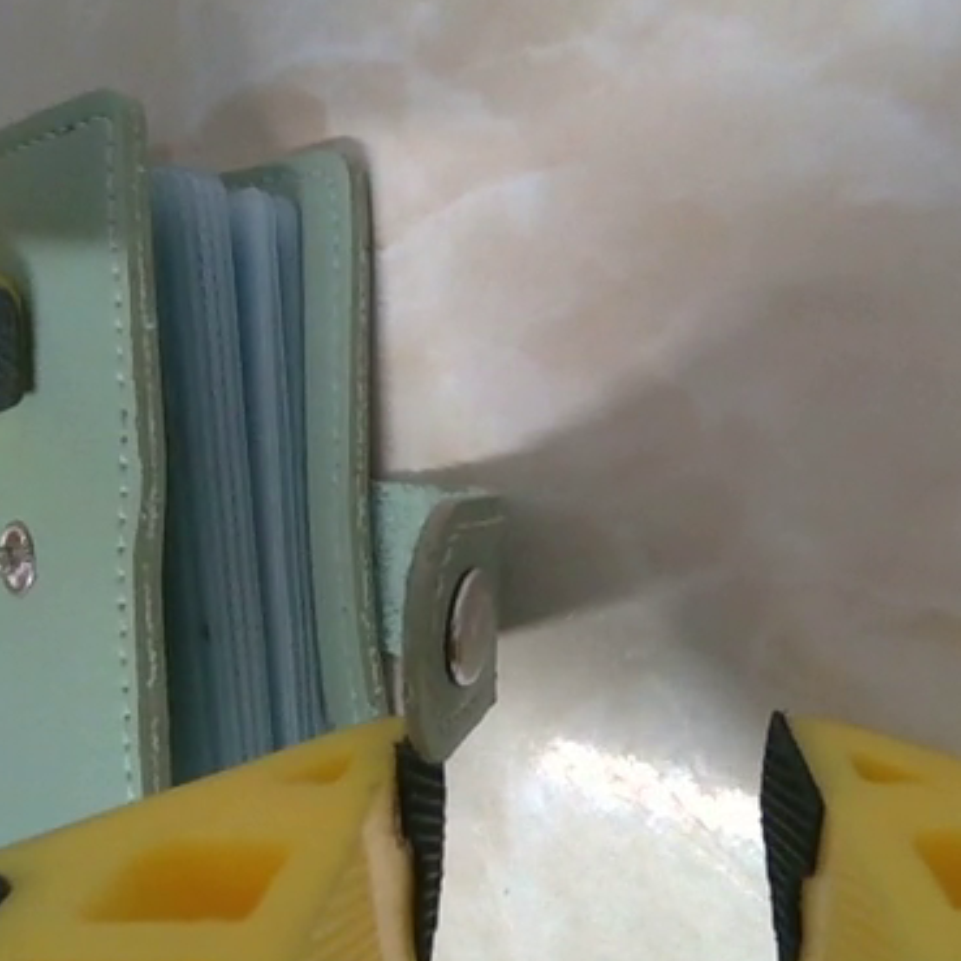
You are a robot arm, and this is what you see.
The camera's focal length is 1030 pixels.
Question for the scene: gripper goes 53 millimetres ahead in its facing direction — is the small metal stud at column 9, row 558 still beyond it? No.
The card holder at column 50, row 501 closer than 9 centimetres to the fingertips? Yes.
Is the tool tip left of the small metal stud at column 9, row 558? No.
